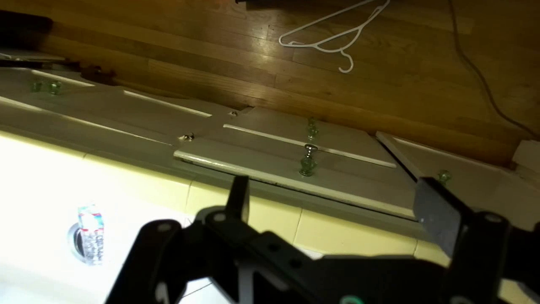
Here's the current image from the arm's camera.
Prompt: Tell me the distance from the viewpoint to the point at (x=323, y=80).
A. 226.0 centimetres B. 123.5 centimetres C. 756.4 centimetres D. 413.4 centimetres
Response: B.

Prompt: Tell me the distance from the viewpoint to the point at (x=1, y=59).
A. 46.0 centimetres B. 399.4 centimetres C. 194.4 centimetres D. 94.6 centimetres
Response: D.

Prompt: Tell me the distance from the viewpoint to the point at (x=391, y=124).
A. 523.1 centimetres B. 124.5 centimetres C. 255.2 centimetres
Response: B.

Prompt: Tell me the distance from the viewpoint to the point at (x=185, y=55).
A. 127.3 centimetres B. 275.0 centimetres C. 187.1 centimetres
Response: A.

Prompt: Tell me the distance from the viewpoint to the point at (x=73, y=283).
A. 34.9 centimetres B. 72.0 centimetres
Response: B.

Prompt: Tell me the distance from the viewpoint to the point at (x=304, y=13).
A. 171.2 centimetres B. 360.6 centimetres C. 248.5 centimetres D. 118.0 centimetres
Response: D.

